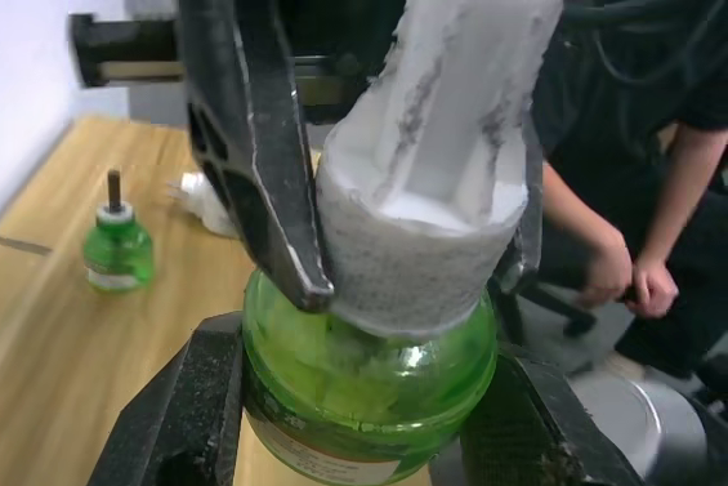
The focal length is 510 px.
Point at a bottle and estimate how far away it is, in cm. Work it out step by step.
Pixel: (354, 406)
Endpoints: (245, 373), (479, 397)
Size in the image = sqrt((479 - 245)**2 + (397 - 373)**2) = 235 px
Physical size ~ 3.5 cm
Depth = focal length * physical size / size in the image = 510 * 3.5 / 235 = 7.6 cm
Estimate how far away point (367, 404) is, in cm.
6.9
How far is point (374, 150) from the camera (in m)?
0.058
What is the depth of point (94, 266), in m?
0.327
